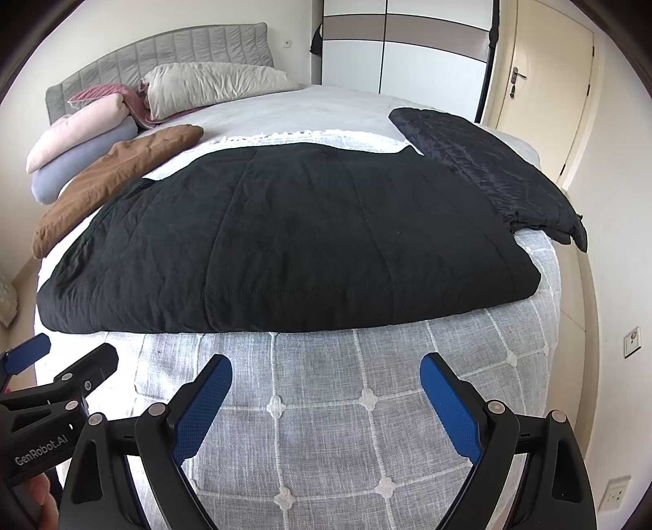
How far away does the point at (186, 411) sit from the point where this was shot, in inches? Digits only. 2.7
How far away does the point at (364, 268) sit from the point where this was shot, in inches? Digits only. 7.8
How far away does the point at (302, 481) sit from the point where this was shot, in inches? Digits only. 5.1
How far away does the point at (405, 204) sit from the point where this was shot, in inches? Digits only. 10.8
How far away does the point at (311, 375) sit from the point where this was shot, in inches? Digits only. 7.2
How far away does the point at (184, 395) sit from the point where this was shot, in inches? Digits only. 3.0
